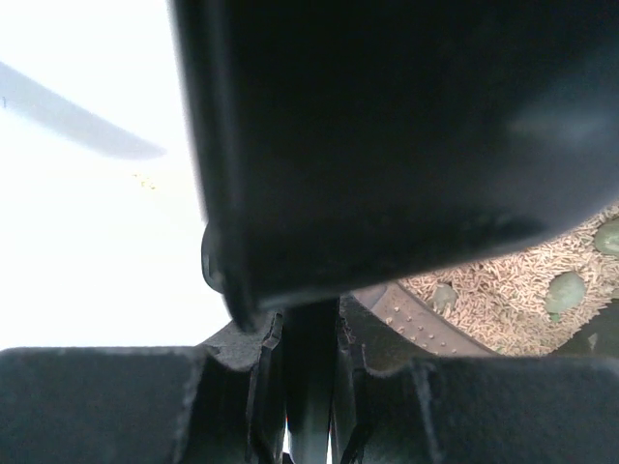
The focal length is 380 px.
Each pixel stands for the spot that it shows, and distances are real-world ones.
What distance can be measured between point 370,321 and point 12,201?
21.2 centimetres

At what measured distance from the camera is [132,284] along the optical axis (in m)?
0.239

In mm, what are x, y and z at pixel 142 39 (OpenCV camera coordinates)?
(-84, -95, 184)

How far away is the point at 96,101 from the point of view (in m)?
0.192

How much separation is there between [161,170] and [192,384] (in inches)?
7.53

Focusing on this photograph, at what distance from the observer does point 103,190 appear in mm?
211

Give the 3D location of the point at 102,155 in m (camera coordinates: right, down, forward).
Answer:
(-0.113, -0.041, 0.201)

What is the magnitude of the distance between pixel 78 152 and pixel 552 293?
0.322 metres

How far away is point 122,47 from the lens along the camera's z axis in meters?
0.184

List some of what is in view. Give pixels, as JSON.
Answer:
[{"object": "scoop", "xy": [387, 126]}]

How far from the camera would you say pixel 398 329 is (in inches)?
7.92

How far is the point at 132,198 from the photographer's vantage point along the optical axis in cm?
21.6

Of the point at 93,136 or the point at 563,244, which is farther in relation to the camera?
the point at 563,244

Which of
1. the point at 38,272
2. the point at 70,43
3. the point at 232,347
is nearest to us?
the point at 232,347

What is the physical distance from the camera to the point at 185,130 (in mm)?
205

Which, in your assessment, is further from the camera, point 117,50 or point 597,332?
point 597,332

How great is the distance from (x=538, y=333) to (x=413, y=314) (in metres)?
0.151

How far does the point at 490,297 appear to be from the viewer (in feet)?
0.877
